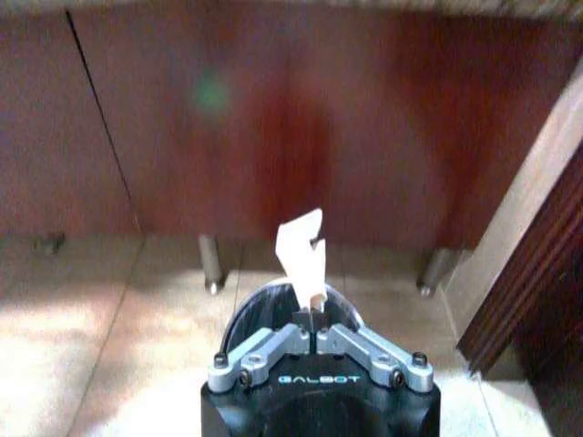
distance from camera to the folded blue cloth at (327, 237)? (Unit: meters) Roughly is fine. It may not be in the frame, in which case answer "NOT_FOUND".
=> NOT_FOUND
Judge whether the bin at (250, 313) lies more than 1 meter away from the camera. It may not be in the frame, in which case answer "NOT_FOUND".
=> no
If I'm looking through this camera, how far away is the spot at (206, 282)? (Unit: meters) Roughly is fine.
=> 0.77 meters
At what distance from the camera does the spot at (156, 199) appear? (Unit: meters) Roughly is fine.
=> 0.58 meters
